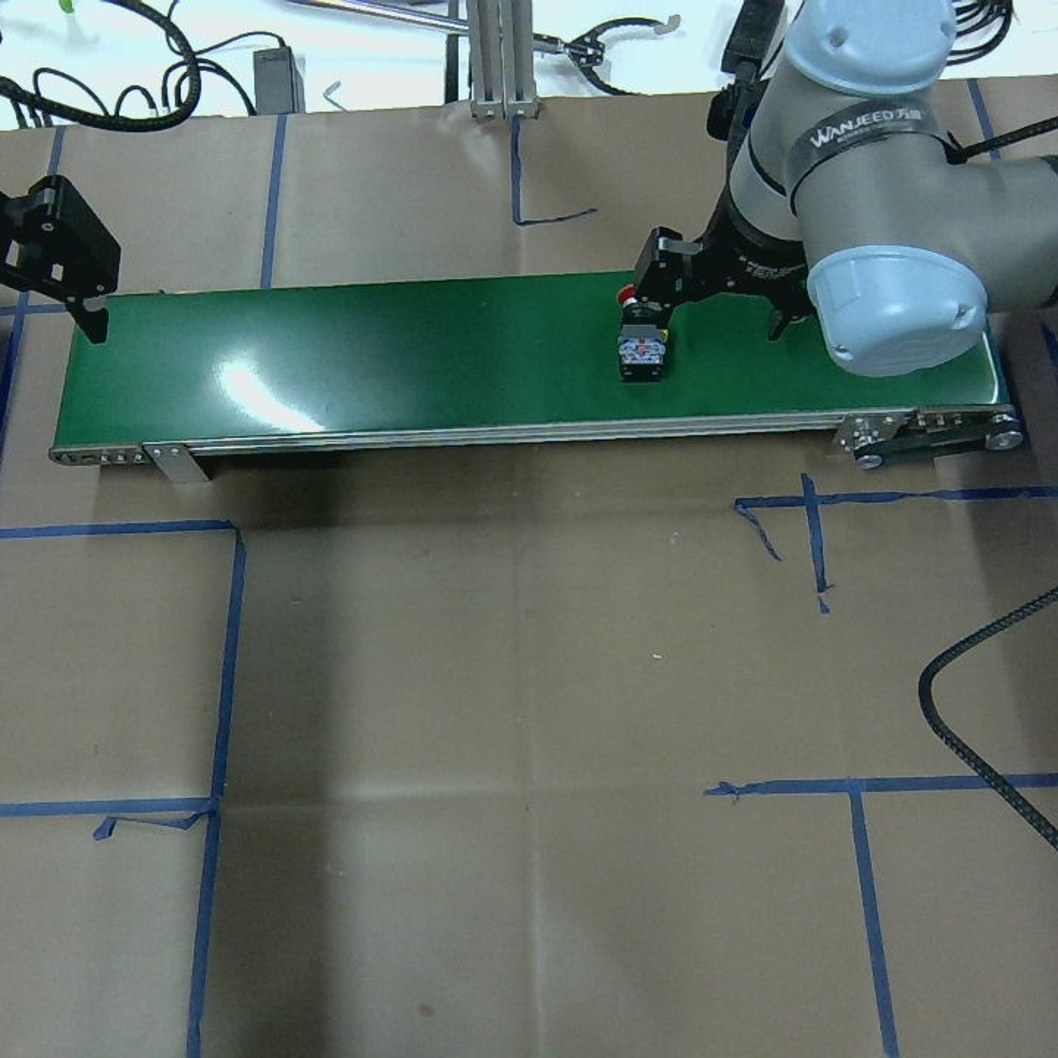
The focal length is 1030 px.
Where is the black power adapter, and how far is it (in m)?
(278, 78), 1.212 m
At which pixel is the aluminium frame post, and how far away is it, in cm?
(500, 33), 97.5 cm
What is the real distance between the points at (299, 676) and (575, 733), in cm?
22.8
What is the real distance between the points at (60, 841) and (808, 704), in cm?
59.1
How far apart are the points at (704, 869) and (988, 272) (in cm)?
46.8
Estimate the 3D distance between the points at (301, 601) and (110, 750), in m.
0.190
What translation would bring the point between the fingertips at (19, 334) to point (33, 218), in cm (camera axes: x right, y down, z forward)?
4.7, -3.8, -8.8
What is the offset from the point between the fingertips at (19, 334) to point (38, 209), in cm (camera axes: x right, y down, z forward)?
5.4, -4.0, -9.7
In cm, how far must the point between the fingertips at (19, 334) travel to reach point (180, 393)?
29.8
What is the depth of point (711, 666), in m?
0.824
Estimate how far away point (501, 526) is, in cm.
88.0
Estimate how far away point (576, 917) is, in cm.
74.7
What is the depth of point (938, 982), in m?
0.718
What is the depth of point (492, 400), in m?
0.857
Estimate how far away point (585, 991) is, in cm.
72.3
